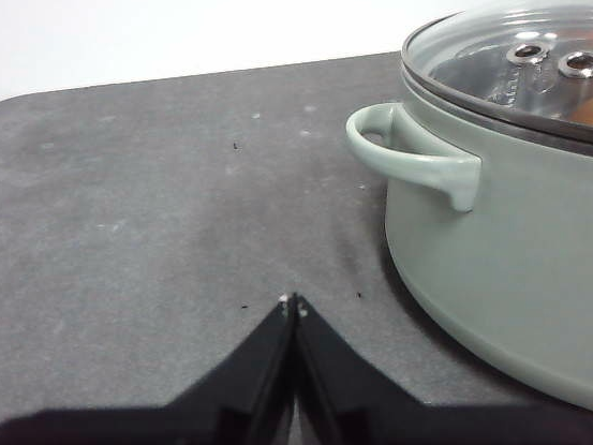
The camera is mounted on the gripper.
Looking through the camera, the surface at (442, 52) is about eleven inches away.
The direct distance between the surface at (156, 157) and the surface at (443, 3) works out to twenty inches.
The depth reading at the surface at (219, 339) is eleven inches.
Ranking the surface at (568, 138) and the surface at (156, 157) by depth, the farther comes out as the surface at (156, 157).
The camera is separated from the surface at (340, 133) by twenty inches.
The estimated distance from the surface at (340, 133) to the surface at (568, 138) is fourteen inches.
